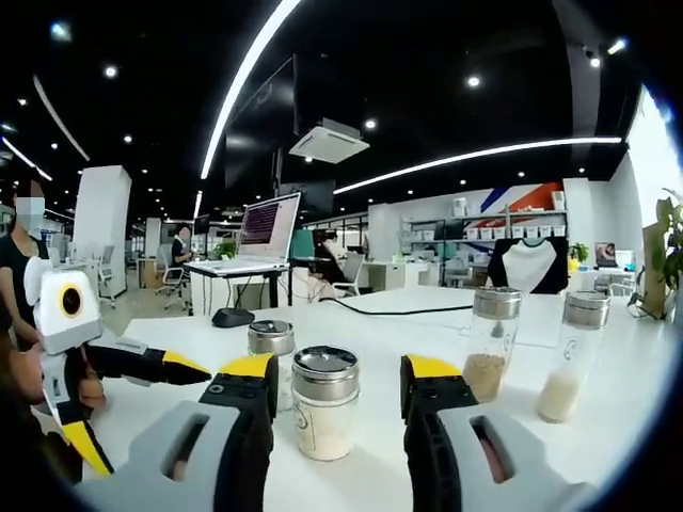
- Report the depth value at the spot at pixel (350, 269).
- 258.3 centimeters
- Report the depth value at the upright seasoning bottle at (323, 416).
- 11.5 centimeters
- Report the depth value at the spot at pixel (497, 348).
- 16.4 centimeters
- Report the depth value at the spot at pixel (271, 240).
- 74.7 centimeters
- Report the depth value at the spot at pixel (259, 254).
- 77.0 centimeters
